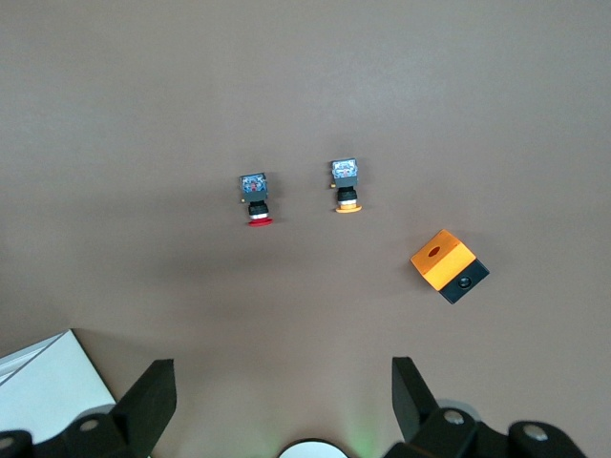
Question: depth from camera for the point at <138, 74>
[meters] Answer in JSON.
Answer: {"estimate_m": 0.52}

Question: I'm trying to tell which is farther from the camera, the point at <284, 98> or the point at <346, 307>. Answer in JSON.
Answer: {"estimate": "point at <346, 307>"}

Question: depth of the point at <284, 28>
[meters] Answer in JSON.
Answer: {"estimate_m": 0.51}

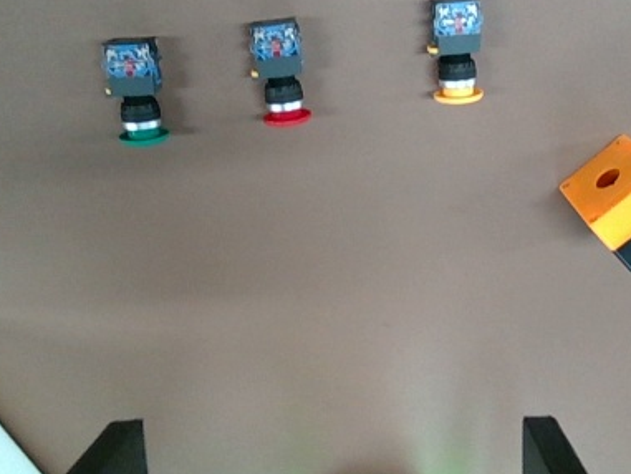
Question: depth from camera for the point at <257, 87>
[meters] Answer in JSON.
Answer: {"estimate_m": 0.50}

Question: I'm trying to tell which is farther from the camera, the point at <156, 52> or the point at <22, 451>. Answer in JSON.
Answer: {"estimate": "point at <22, 451>"}

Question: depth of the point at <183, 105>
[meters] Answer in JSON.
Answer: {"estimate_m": 0.51}

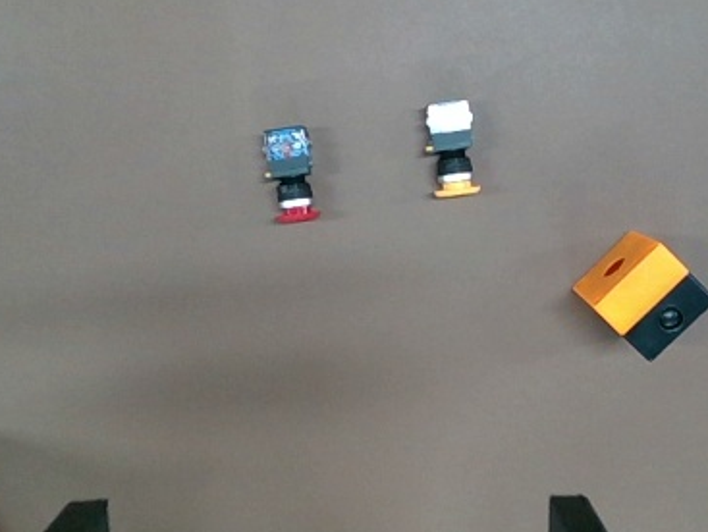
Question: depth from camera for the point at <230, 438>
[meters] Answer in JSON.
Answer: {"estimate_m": 0.69}

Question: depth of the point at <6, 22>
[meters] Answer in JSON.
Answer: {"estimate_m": 0.63}

